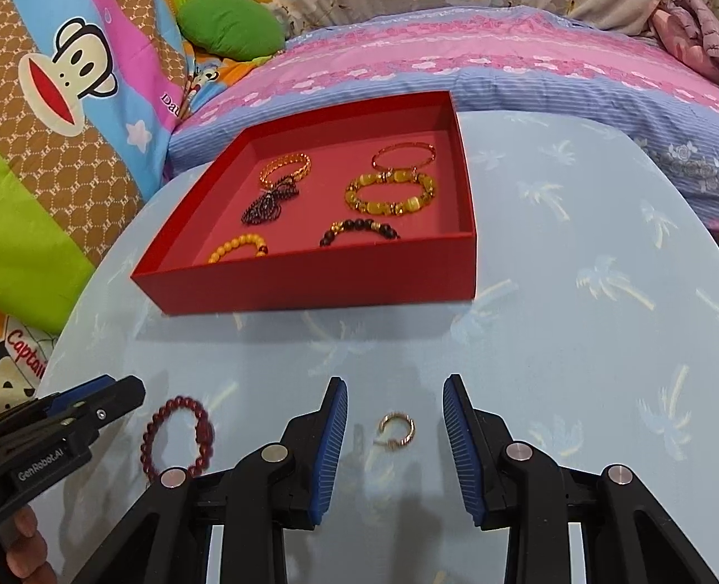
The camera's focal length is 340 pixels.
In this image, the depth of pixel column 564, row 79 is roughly 0.340 m.
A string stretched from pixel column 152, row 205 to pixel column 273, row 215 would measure 0.265 m.
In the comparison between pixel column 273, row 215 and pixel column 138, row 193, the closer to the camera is pixel column 273, row 215.
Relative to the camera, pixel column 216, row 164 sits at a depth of 0.318 m.
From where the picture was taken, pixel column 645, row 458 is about 0.106 m away.
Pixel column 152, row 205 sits 0.427 m from the camera.
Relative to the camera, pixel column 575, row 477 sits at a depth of 0.066 m.
